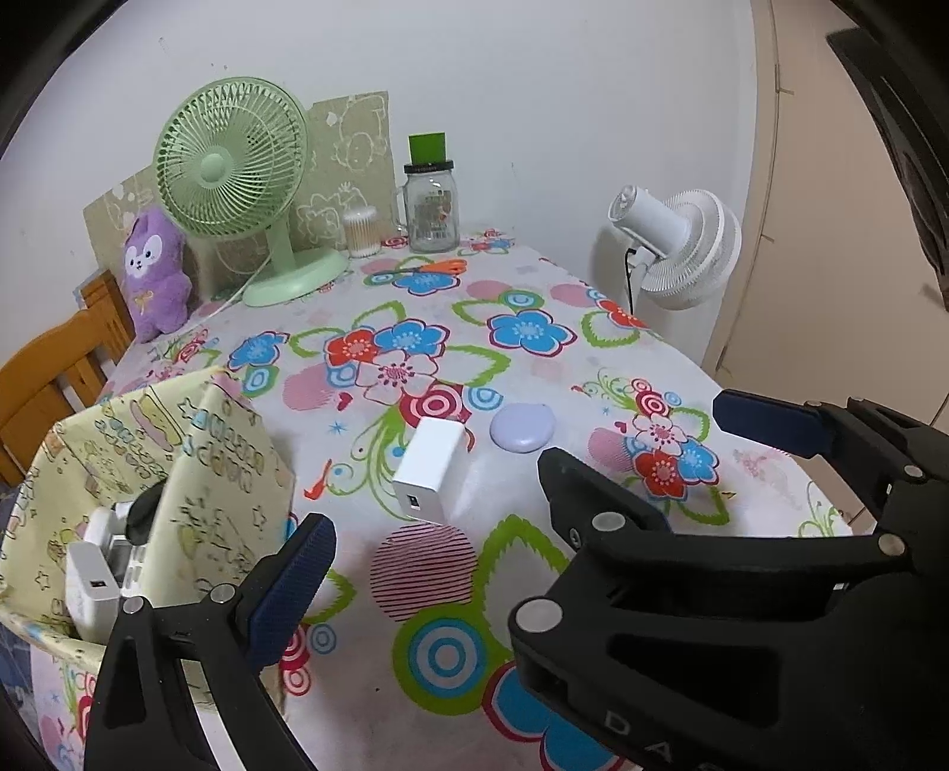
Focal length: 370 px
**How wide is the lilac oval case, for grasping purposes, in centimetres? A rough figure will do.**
Approximately 4 cm.

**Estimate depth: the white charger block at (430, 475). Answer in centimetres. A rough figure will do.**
Approximately 18 cm.

